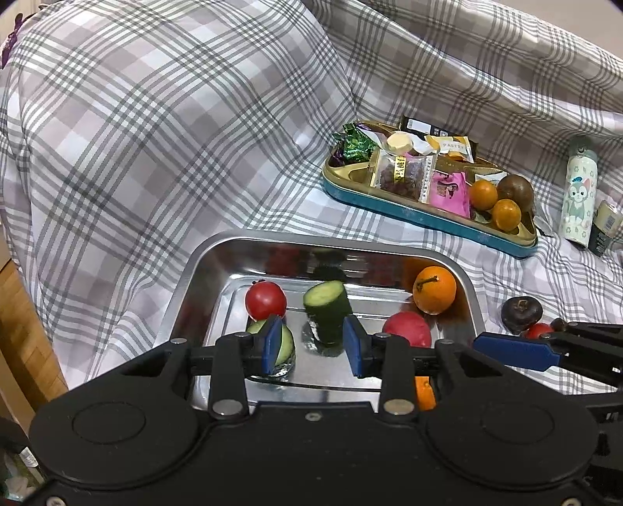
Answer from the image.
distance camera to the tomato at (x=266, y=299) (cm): 22.2
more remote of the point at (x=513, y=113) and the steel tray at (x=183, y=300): point at (x=513, y=113)
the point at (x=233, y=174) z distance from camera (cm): 30.4
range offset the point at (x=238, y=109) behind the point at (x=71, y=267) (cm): 10.1
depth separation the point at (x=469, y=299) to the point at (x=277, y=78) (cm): 9.2
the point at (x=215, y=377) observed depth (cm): 7.1
